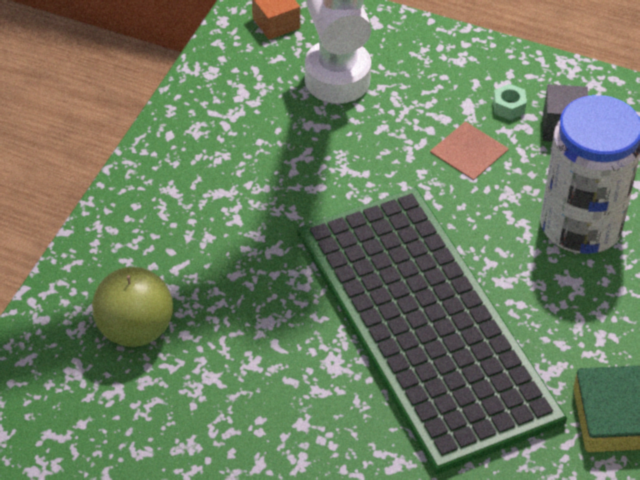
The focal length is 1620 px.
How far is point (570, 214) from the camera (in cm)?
153.1
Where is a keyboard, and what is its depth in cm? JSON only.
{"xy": [430, 330], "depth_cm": 149.2}
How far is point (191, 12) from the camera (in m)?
2.691
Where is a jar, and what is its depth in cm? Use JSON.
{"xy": [591, 174], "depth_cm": 148.1}
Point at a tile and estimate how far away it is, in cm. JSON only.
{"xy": [469, 150], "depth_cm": 165.8}
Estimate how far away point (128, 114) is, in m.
2.684
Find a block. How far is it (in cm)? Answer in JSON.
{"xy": [276, 16], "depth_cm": 174.5}
